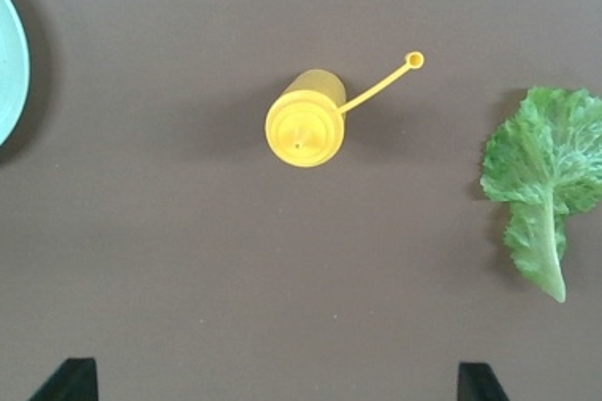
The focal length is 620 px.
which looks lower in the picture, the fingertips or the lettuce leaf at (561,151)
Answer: the fingertips
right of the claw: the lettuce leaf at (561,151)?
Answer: yes
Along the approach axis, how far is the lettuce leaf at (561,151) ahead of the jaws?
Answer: 32.7 cm
